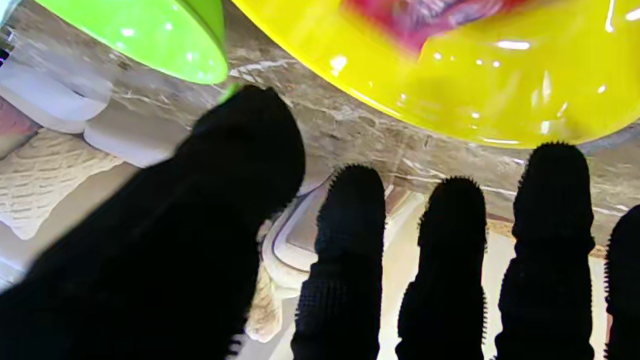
Am I right that point <35, 81> is closer to the camera than point <329, 97>, or not?
Answer:
No
Estimate the real-world distance between point <134, 119> and point <35, 81>.
Answer:
roughly 7.2 inches
Say which is more distant from the camera: point <511, 119> or point <70, 99>.
Answer:
The more distant is point <70, 99>.
What's the distance to point <574, 39> from the camera position?
Answer:
Roughly 5.4 inches from the viewpoint.
How far off is point <134, 119> from whoever took this picture?
Answer:
About 31.2 inches.
I want to know how far point <374, 136> is from the camera.
Answer:
Estimated at 15.5 inches.
